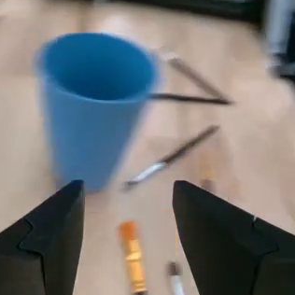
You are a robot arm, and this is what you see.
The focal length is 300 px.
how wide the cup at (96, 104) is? 6.7 centimeters.
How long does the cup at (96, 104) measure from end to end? 13.5 centimeters.
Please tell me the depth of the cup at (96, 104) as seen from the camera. 18.4 centimeters.
